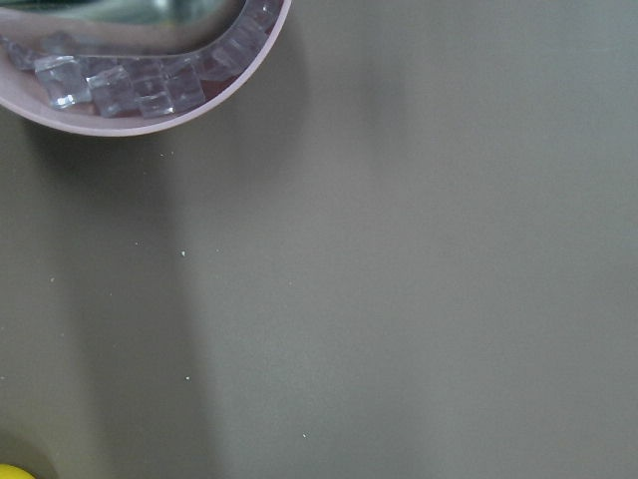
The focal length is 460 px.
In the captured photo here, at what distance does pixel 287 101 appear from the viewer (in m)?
0.341

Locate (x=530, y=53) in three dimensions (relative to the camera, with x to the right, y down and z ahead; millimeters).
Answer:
(160, -140, 350)

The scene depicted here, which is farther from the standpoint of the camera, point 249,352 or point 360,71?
point 249,352

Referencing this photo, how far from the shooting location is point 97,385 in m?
0.359

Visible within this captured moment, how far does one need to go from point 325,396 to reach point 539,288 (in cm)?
19.6

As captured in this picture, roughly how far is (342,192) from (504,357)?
7.61 inches

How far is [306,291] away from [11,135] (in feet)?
0.797

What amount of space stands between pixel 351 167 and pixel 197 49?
0.462 feet

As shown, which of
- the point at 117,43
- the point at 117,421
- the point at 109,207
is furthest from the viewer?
the point at 117,421

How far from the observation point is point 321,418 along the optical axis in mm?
377

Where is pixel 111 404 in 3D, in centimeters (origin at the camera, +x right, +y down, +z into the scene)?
(-16.4, 13.1, 36.2)

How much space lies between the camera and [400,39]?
34.1 centimetres

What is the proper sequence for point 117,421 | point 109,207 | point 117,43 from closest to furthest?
point 117,43 → point 109,207 → point 117,421

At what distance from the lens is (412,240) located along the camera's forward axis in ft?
1.190

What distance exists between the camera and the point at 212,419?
1.214 ft

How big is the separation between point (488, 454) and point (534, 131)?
0.889ft

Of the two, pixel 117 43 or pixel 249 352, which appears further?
pixel 249 352

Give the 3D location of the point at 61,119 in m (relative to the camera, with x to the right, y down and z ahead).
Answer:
(-0.141, -0.065, 0.251)

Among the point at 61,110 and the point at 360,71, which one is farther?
the point at 360,71

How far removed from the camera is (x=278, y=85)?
339 millimetres

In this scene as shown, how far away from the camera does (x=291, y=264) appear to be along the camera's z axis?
14.10 inches

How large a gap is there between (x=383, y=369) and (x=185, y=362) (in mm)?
158

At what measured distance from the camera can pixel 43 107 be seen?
26.0cm
